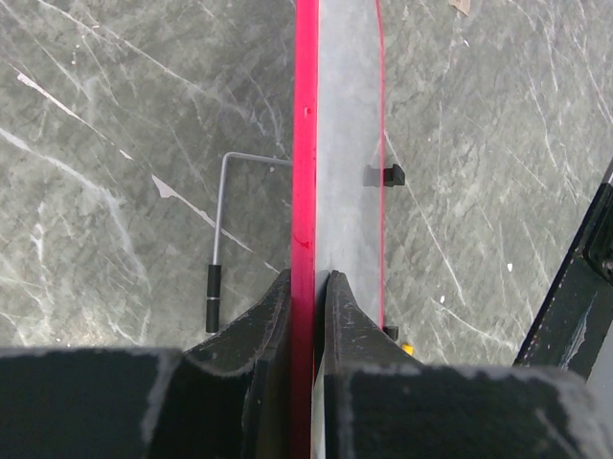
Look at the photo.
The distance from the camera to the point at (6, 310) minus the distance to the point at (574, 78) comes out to -23cm.
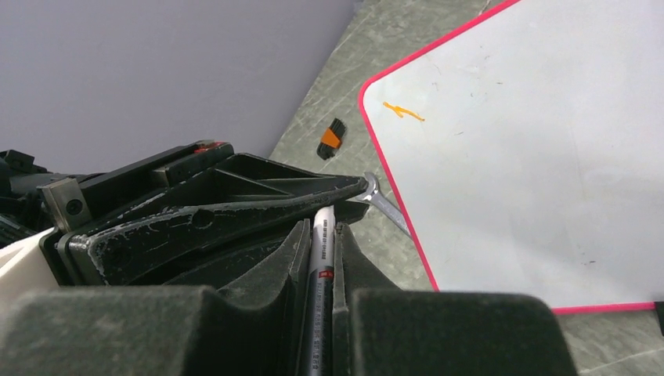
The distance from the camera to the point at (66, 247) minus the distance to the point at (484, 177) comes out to -20cm.
